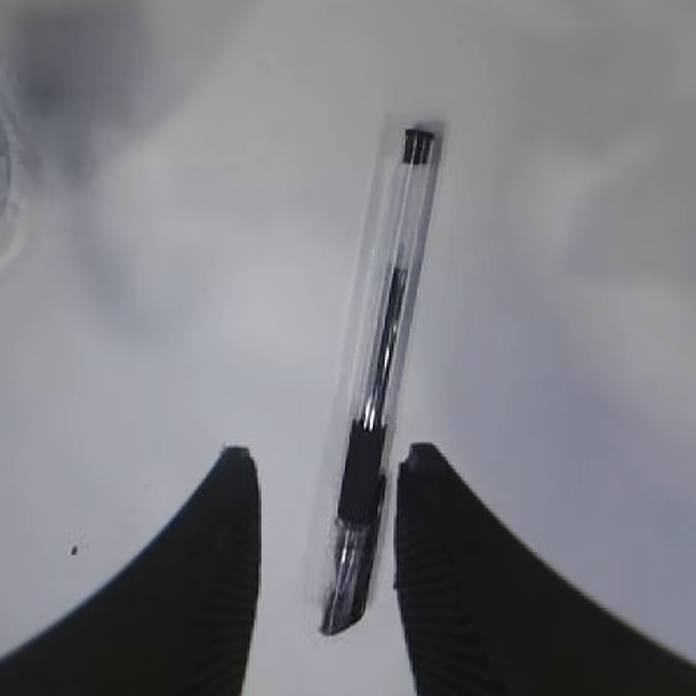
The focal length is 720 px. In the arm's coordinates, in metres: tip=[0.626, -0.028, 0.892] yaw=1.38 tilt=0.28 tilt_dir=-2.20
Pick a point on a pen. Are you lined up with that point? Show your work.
Pen: at (379, 389)
Spot straight below the gripper: (395, 310)
Offset right in the picture ≈ -0.003 m
Offset up in the picture ≈ -0.024 m
Picture right, in the arm's axes = (cos(yaw), sin(yaw)) = (cos(1.38), sin(1.38)) = (0.190, 0.982)
Picture up, in the arm's axes = (-sin(yaw), cos(yaw)) = (-0.982, 0.190)
Move = offset right × picture right + offset up × picture up = -0.003 × (0.190, 0.982) + (-0.024) × (-0.982, 0.190) = (0.023, -0.008) m
New position = tip + move = (0.626, -0.028) + (0.023, -0.008) = (0.649, -0.036) m
Distance to move = √(0.023² + (-0.008)²) = 0.024 m
Lined up (within 0.02 m)? 0.024 ≥ 0.02, so no
